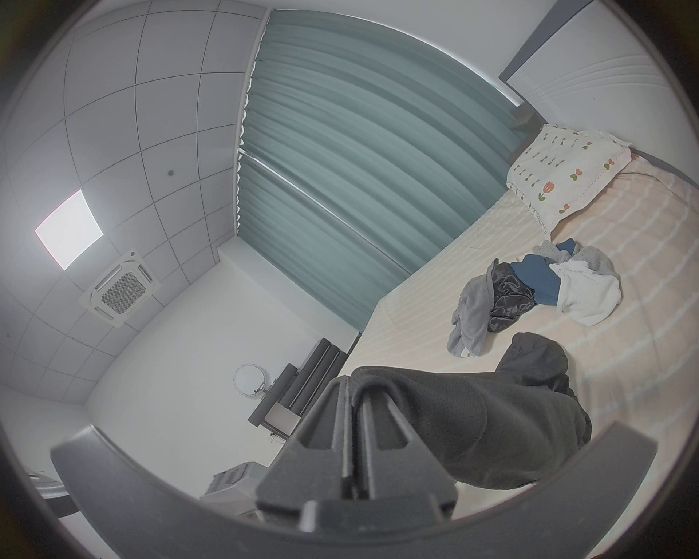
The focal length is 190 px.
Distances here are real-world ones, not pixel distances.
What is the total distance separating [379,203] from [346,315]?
1976mm

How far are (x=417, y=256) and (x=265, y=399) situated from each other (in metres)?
2.580

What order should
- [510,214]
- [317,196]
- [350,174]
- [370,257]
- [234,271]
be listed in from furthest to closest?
[234,271], [370,257], [317,196], [350,174], [510,214]

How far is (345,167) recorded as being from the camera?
1.553m

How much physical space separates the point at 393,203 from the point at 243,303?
2.796m

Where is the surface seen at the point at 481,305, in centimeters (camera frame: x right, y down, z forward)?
(38.0, 7.2, 47.3)

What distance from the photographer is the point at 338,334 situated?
10.078 feet

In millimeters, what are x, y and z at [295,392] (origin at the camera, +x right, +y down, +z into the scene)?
(-746, 1570, 2361)

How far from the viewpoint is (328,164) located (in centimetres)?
159.7

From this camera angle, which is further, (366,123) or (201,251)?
(201,251)

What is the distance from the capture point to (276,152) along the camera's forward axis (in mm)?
1724

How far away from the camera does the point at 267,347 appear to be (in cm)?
277.8

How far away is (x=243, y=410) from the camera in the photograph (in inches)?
86.53

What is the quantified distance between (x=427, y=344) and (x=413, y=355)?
3.24 inches

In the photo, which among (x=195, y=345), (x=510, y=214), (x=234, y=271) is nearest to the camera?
(x=510, y=214)

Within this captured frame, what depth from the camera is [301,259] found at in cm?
269.3

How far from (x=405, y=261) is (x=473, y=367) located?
1.547m

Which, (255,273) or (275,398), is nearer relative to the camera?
(275,398)

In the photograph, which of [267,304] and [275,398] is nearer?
[275,398]

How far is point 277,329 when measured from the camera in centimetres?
296.8

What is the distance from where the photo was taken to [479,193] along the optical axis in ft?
3.886

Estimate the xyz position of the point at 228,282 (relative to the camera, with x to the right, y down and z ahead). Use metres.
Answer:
(-2.137, 0.050, 3.000)

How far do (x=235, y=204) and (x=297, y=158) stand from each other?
156.4 cm
